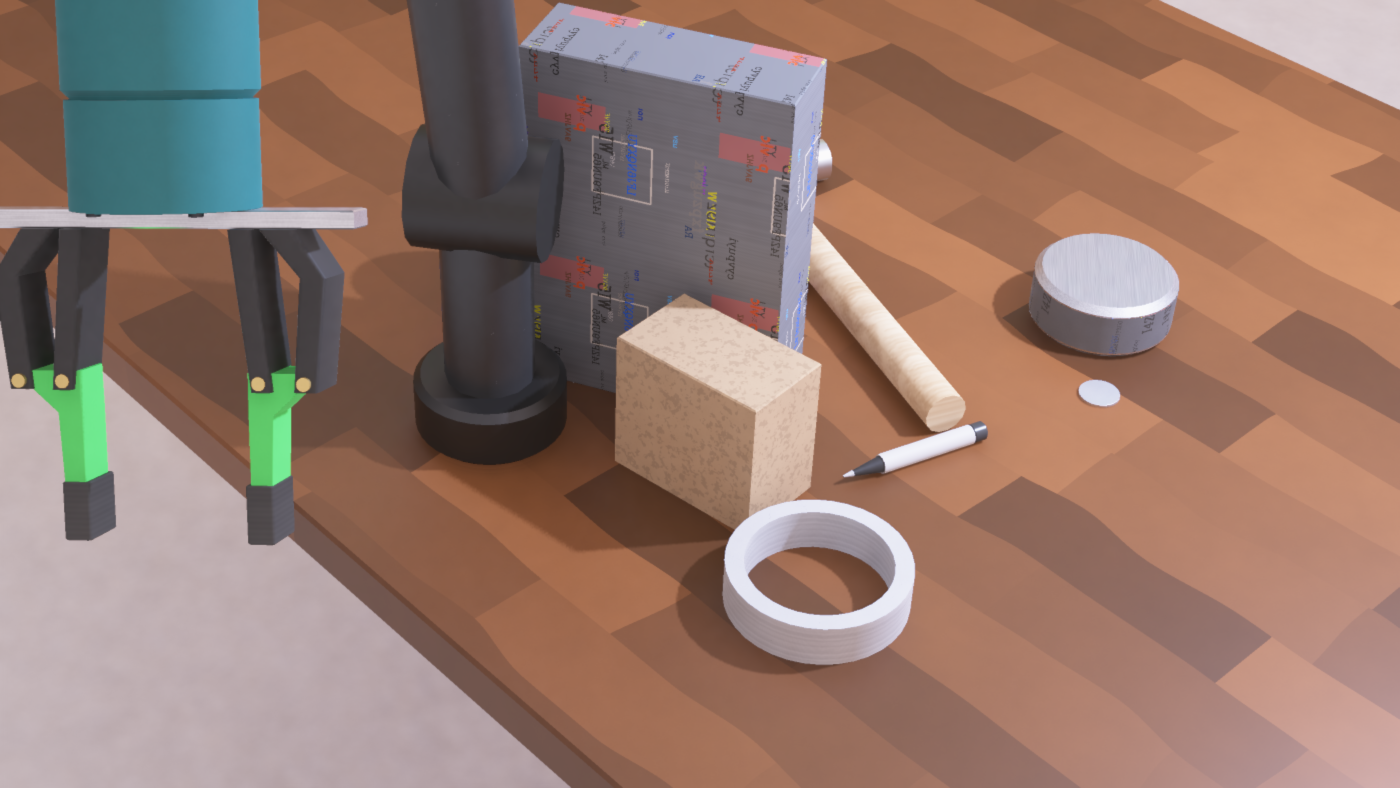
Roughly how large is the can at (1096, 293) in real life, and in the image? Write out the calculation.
Physical size ≈ 8.3 cm
Opposite edges: (1032, 280), (1174, 309)
Apparent size = √((1174 - 1032)² + (309 - 280)²) = 145 px
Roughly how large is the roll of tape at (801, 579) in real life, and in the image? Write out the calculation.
Physical size ≈ 9.3 cm
Opposite edges: (724, 572), (912, 591)
Apparent size = √((912 - 724)² + (591 - 572)²) = 189 px
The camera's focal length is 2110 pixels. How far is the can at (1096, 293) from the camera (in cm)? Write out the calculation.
Distance = focal length × physical size / apparent size = 2110 × 8.3 / 145 = 120.8 cm
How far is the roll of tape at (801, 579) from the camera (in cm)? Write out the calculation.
Distance = focal length × physical size / apparent size = 2110 × 9.3 / 189 = 103.8 cm
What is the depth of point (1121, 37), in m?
1.547
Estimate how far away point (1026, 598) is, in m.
1.072
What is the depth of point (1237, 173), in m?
1.403
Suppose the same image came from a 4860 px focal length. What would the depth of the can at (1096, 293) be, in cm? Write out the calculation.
Distance = focal length × physical size / apparent size = 4860 × 8.3 / 145 = 278.2 cm
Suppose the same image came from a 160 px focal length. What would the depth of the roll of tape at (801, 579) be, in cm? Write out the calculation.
Distance = focal length × physical size / apparent size = 160 × 9.3 / 189 = 7.9 cm
